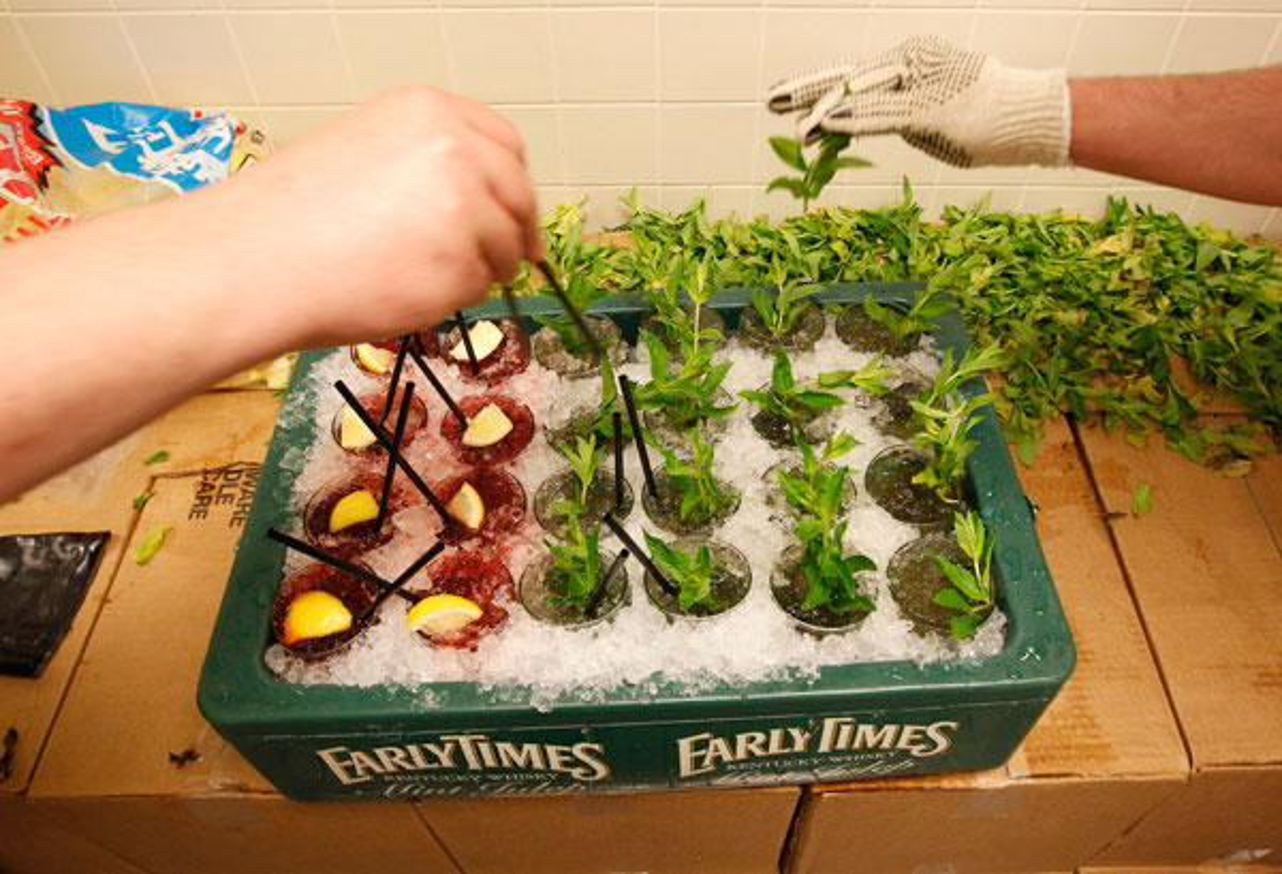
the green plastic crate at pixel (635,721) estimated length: 22.7 in
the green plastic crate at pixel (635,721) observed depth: 26.6 in
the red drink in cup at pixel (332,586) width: 2.8 in
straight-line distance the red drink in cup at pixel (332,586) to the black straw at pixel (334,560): 2.0 in
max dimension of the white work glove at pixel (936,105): 8.2 in
